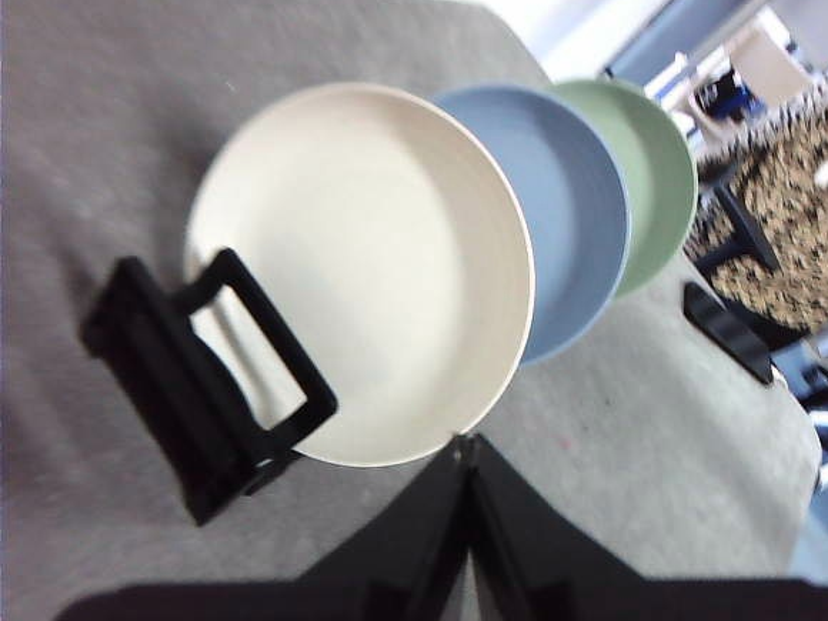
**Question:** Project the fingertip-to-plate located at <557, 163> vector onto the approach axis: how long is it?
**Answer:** 33 cm.

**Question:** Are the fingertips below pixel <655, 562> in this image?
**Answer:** No.

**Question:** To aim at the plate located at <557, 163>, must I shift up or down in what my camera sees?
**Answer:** Up.

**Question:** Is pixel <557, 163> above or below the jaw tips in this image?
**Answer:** Above.

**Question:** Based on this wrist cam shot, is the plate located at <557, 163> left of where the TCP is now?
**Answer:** No.

